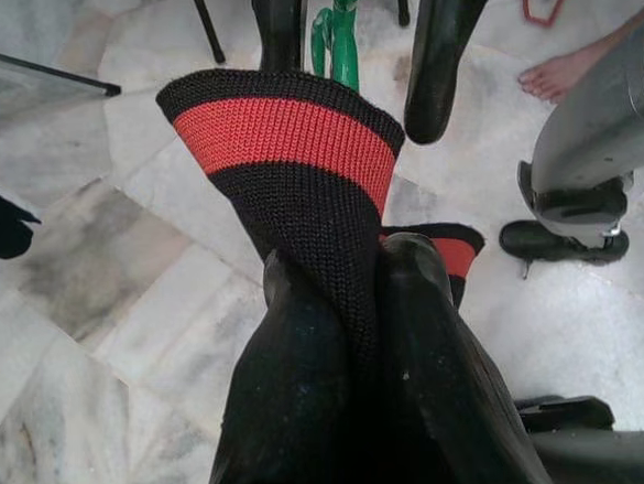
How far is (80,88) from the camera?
3.299 feet

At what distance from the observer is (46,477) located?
81.6cm

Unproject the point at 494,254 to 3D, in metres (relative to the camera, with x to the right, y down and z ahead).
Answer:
(0.287, 0.020, 0.736)

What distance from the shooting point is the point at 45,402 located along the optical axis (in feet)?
2.79

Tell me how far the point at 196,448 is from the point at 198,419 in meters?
0.05

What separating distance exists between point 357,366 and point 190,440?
32.27 inches

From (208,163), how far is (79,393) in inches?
36.59

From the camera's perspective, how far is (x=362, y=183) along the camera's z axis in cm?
7.5

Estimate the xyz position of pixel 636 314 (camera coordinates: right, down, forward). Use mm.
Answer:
(473, 109, 668)

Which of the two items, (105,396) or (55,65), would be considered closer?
(105,396)

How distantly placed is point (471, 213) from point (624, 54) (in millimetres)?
497

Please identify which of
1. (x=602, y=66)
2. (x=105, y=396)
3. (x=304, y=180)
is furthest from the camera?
(x=105, y=396)

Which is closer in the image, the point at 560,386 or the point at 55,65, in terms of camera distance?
the point at 560,386

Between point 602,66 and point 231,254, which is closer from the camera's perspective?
point 602,66

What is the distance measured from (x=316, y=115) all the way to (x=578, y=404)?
0.39 metres

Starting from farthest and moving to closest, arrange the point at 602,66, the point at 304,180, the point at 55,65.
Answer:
the point at 55,65, the point at 602,66, the point at 304,180

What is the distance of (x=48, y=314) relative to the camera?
0.89 meters

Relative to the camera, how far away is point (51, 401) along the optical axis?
84.8 cm

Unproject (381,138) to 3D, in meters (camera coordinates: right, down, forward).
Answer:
(0.010, -0.018, 0.077)

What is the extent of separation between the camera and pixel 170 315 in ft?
2.74

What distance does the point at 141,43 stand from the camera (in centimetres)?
100.3

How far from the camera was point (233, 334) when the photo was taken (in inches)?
31.59

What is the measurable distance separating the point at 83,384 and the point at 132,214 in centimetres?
34.5
